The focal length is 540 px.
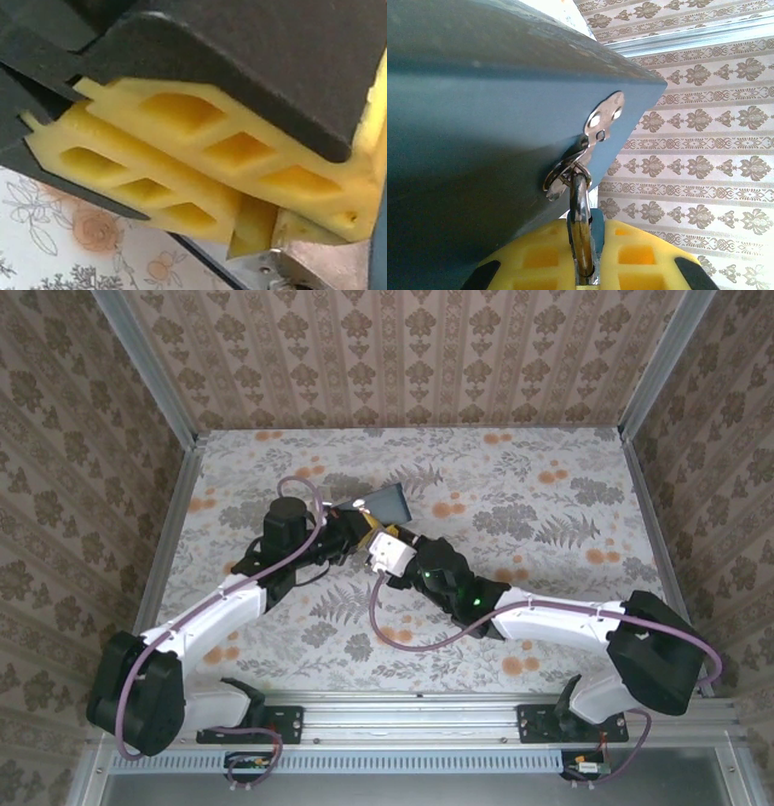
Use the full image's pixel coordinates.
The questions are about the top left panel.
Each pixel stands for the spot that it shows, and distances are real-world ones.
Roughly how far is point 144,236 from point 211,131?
0.27m

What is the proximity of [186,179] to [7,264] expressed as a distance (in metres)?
0.22

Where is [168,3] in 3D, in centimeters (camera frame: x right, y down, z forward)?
(-0.3, -1.6, 6.0)

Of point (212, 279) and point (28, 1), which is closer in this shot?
point (28, 1)

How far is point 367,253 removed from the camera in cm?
10.6

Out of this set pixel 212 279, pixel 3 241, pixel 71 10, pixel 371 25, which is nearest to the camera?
pixel 71 10

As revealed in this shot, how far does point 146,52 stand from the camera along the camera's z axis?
0.06m

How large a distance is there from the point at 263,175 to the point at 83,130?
2.8 centimetres

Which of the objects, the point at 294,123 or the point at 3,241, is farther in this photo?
the point at 3,241

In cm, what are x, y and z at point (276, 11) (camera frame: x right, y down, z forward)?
(1.1, -1.8, 7.1)

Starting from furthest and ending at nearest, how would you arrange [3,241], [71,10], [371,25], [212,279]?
[212,279]
[3,241]
[371,25]
[71,10]

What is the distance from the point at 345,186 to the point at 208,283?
26.4 cm

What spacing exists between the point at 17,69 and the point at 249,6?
3.1cm

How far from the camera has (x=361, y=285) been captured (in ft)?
0.34

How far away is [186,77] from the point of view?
0.07 metres

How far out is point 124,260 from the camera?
12.56 inches

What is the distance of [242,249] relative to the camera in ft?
0.32

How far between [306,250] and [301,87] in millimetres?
39

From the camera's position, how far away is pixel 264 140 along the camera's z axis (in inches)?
2.97

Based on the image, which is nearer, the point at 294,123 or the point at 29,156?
the point at 294,123

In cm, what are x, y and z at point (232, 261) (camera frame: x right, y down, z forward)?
(0.7, 2.1, 9.9)

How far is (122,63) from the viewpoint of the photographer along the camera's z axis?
0.07 metres

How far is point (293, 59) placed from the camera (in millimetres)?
70
